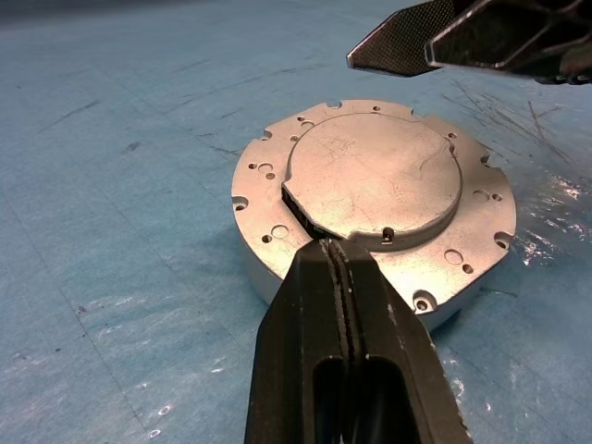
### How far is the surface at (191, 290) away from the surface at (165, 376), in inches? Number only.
1.3

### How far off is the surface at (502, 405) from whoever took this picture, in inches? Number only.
4.5

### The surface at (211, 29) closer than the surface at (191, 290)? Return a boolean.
false

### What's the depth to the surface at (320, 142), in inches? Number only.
5.3

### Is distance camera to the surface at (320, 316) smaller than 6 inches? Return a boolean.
true

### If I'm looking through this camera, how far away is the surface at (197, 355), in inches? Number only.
4.8

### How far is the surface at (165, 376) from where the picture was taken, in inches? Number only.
4.6

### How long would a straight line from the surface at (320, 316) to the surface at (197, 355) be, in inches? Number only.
2.9

